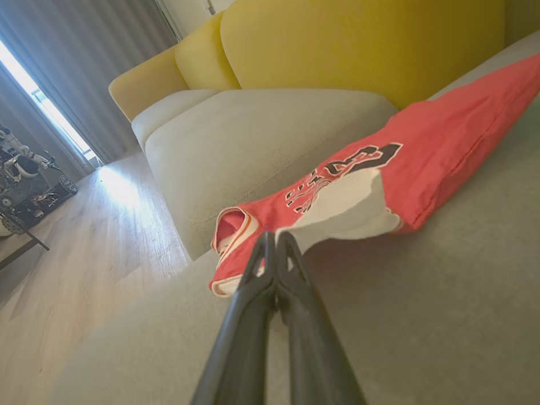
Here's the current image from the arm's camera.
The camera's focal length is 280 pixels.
Range to pixel (x=47, y=138)? 287.3 cm
Out of pixel (x=356, y=225) and pixel (x=312, y=90), which is closer in? pixel (x=356, y=225)
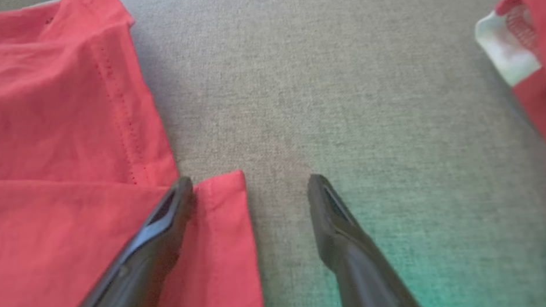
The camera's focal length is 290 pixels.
Range to pixel (x=5, y=126)? 8.9 cm
Out of pixel (x=225, y=125) and pixel (x=423, y=209), which is closer in? pixel (x=423, y=209)
